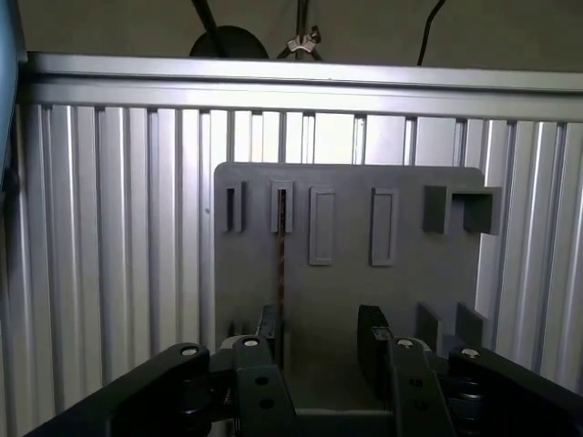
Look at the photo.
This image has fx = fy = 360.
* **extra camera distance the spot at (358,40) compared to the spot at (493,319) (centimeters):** 73
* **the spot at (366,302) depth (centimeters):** 28
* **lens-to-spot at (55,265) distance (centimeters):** 28
